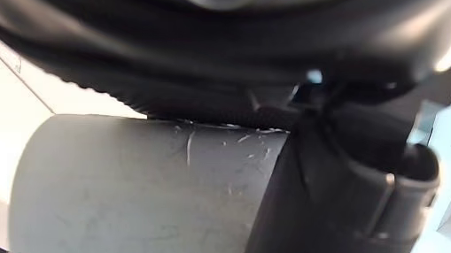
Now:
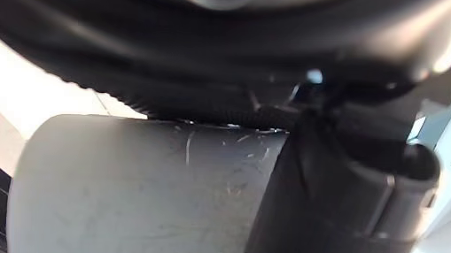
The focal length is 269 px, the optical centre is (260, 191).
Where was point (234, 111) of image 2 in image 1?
on the gripper
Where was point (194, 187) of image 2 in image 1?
moved
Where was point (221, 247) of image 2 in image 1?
moved
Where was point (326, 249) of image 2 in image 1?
on the gripper
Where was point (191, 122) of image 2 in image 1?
on the gripper
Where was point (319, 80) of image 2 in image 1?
on the gripper
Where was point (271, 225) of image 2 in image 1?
on the gripper
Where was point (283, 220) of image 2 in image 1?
on the gripper
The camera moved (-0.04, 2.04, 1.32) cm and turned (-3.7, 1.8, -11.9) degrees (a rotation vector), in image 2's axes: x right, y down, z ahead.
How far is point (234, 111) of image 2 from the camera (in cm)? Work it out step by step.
Match in image 1: it moves with the camera, so can't triangulate
Depth ≈ 6.8 cm
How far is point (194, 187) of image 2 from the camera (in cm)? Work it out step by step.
Match in image 1: it moved, so can't triangulate
Depth ≈ 7.3 cm
